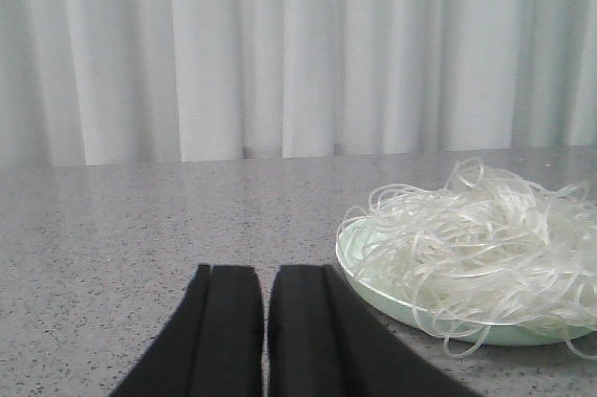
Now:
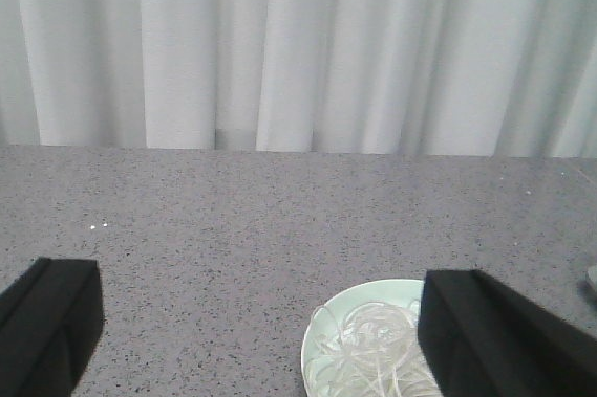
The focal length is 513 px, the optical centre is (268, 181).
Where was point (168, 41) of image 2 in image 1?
[197, 61]
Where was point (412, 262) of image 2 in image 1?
hidden
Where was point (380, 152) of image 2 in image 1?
[400, 151]
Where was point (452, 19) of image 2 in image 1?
[451, 25]
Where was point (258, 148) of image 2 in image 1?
[284, 156]
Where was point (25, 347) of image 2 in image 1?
on the gripper
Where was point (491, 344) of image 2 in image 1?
on the gripper
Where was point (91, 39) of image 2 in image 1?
[131, 68]
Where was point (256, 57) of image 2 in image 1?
[276, 71]
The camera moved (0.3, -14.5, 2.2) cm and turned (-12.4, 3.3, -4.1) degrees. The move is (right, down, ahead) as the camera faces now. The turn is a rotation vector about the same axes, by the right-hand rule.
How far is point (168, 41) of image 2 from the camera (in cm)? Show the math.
In image 1: (197, 61)
Lens distortion: small
Without the rotation = (197, 61) rotated by (12.4, -3.3, 4.1) degrees = (173, -73)
Parallax in y = -73 − 41 = -114 px
Pixels from centre = -73 − 181 = -254 px
Depth = (focal length × move down − pixels from centre × move ahead) / parallax = (513 × (-14.5) − (-254) × 2.2) / (-114) = (-7438.5 − (-558.8)) / (-114) = -6879.7 / (-114) = 60.3 cm
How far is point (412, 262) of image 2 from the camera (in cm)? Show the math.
In image 1: hidden, so can't triangulate
Estimated depth ≈ 47.9 cm
